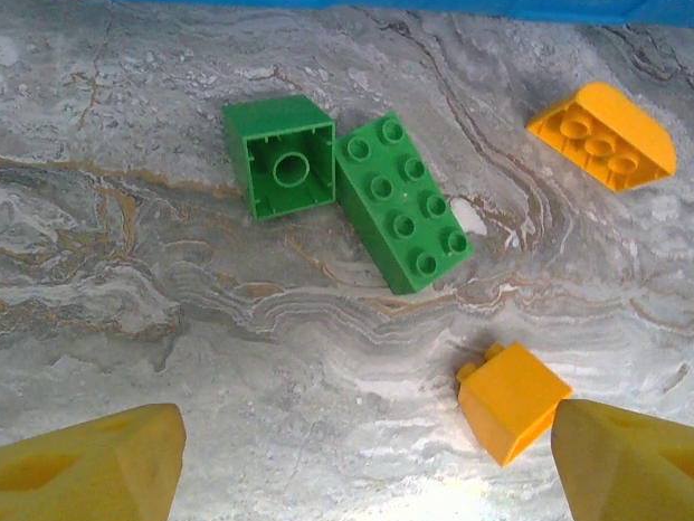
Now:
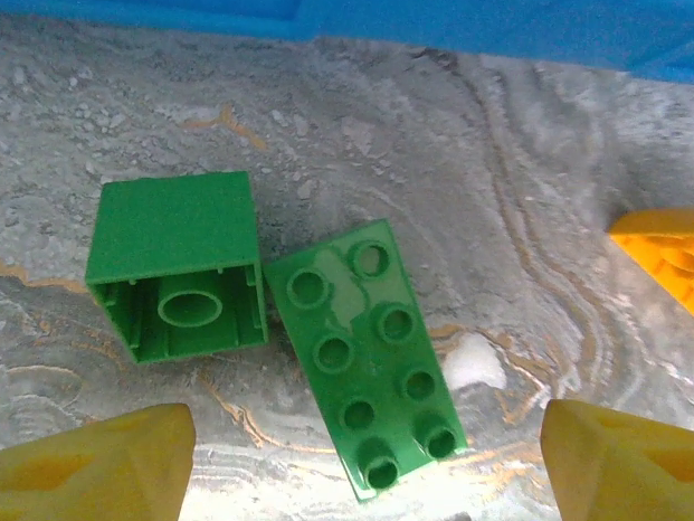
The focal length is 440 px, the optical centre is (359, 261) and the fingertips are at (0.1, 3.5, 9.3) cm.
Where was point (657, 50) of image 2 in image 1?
out of view
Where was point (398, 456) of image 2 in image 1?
[434, 256]
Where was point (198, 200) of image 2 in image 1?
[284, 104]
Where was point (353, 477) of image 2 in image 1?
[409, 272]
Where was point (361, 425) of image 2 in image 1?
[408, 232]
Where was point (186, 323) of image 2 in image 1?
[287, 184]
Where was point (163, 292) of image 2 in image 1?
[276, 155]
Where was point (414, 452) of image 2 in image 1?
[442, 253]
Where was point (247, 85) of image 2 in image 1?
[287, 53]
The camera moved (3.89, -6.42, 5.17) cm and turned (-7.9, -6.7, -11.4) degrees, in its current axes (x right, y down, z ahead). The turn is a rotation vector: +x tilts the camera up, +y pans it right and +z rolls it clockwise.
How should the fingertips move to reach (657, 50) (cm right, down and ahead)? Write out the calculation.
Match in image 1: out of view, so can't triangulate
Depth ≈ 10.2 cm
Right of the camera = (x - centre x) · depth / focal length = (657 - 359) · 10.2 / 440 = 6.9 cm
Down from the camera = (y - centre y) · depth / focal length = (50 - 261) · 10.2 / 440 = -4.9 cm
Offset = (right, down, depth) - fingertips = (6.9, -4.9, 10.2) - (0.1, 3.5, 9.3) = (6.8, -8.4, 0.9) cm
Between the fingers? no
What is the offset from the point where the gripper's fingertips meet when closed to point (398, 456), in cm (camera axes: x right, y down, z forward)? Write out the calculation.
Match in image 1: (434, 256)
Lens distortion: small
Without the rotation = (434, 256) rotated by (7.9, 6.7, 11.4) degrees = (495, 215)
Disparity in y = 215 - 456 = -241 px
Pixels from centre = 215 - 261 = -46 px
Depth = (focal length · move down - pixels from centre · move ahead) / disparity = (440 · (-6.42) - (-46) · 5.17) / (-241) = (-2824.8 - (-237.82)) / (-241) = -2586.98 / (-241) = 10.7 cm
Right of the camera = (x - centre x) · depth / focal length = (398 - 359) · 10.7 / 440 = 0.9 cm
Down from the camera = (y - centre y) · depth / focal length = (456 - 261) · 10.7 / 440 = 4.7 cm
Offset = (right, down, depth) - fingertips = (0.9, 4.7, 10.7) - (0.1, 3.5, 9.3) = (0.8, 1.2, 1.4) cm
Between the fingers? maybe
